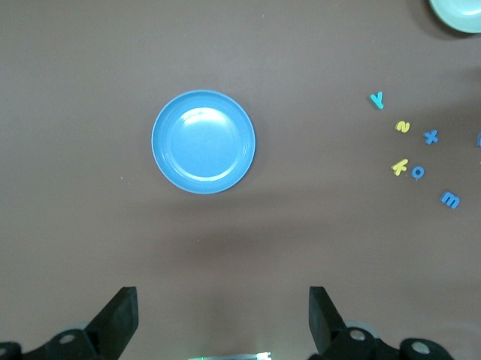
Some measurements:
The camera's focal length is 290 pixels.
1. I'm about to grab the blue plate at 203,133. How wide is it?
Approximately 19.8 cm
2. Depth reading at the blue plate at 203,133?
Approximately 56.9 cm
